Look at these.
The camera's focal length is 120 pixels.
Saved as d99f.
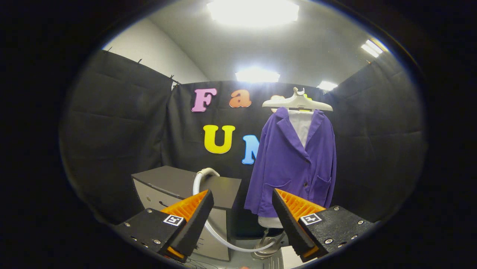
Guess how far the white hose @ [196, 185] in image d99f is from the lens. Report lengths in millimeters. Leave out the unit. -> 424
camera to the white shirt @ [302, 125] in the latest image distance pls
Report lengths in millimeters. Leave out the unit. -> 509
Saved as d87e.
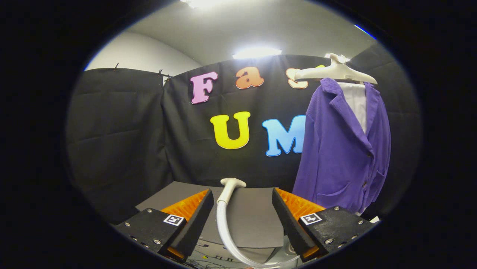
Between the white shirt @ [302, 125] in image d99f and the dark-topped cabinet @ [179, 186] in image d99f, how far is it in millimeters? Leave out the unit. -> 638
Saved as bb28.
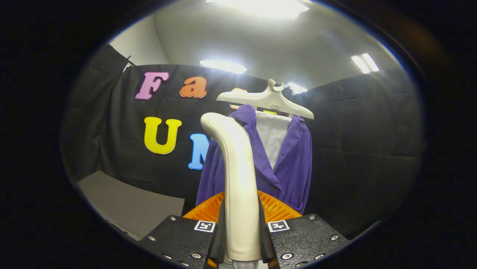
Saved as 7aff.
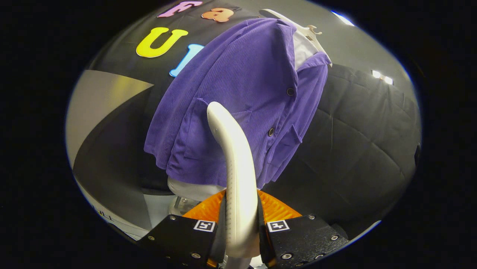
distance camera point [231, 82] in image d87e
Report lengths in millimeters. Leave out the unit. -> 885
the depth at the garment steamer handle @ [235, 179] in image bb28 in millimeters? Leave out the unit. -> 108
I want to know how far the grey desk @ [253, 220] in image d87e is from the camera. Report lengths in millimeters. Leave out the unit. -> 268
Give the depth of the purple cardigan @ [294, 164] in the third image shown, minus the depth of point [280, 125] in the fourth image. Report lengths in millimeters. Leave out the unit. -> 67
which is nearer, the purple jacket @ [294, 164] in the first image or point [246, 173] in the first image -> purple jacket @ [294, 164] in the first image
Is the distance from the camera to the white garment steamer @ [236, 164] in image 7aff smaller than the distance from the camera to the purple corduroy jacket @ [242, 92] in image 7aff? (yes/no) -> Yes.
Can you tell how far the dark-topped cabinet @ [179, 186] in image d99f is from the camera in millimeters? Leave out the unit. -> 450
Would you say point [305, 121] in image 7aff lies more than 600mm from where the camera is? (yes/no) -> No.
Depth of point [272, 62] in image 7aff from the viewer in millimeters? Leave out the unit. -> 209
